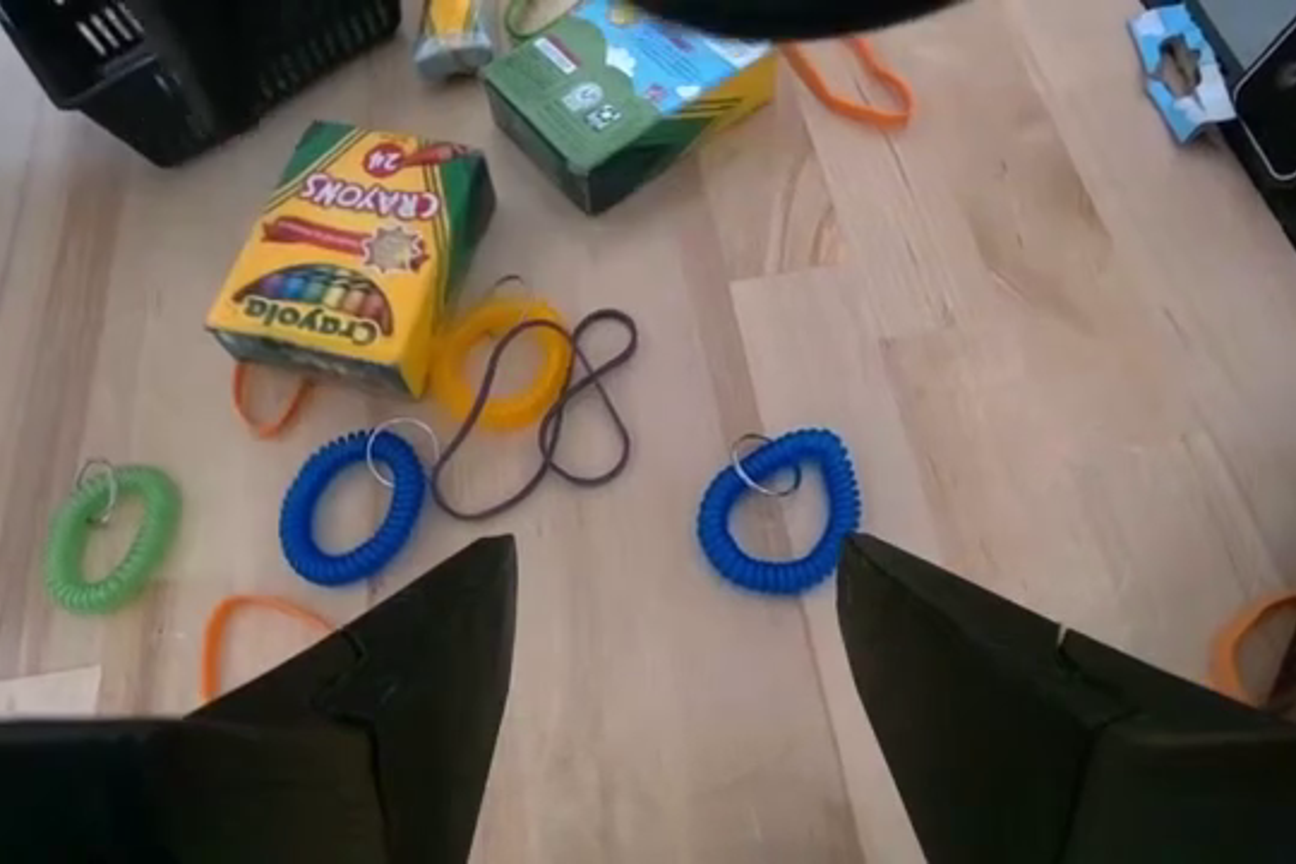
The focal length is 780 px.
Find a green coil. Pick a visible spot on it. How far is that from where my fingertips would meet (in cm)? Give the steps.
Where the fingertips would meet: at (683, 574), depth ≈ 11.0 cm
Green coil: at (90, 598), depth ≈ 26.3 cm
Ahead = object depth − fingertip depth = 26.3 − 11.0 = 15.3 cm
Right of the fingertips ≈ -18.8 cm
Down from the fingertips ≈ 3.6 cm
Distance = √(ahead² + right² + down²) = √(15.3² + (-18.8)² + 3.6²) = 24.5 cm
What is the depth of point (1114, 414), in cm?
25.2
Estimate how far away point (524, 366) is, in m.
0.282
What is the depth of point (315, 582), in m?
0.255
